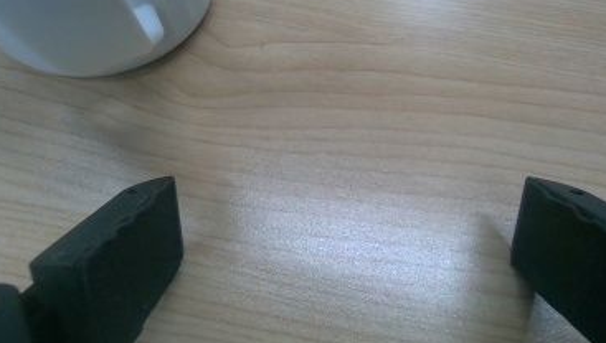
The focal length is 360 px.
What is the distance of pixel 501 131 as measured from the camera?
0.381ft

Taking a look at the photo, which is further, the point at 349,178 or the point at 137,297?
the point at 349,178

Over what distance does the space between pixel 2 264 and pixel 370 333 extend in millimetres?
102

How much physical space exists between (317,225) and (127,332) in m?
0.054

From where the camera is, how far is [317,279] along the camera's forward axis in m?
0.097

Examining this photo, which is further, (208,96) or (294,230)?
(208,96)

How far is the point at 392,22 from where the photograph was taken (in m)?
0.139

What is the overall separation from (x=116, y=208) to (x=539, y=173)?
0.117 meters

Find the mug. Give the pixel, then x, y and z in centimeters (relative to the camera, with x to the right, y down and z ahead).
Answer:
(89, 14), at (-4.1, -3.0, 6.9)

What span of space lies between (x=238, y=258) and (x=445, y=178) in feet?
0.216

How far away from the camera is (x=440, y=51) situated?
5.21 inches

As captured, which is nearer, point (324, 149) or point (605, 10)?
point (324, 149)

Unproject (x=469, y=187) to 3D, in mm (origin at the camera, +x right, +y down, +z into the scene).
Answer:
(51, 5, 108)

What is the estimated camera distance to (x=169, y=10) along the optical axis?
118 millimetres

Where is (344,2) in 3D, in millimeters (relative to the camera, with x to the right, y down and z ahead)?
(17, -69, 145)

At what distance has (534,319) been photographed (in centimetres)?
9.1

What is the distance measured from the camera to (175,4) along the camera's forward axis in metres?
0.119

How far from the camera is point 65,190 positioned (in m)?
0.111
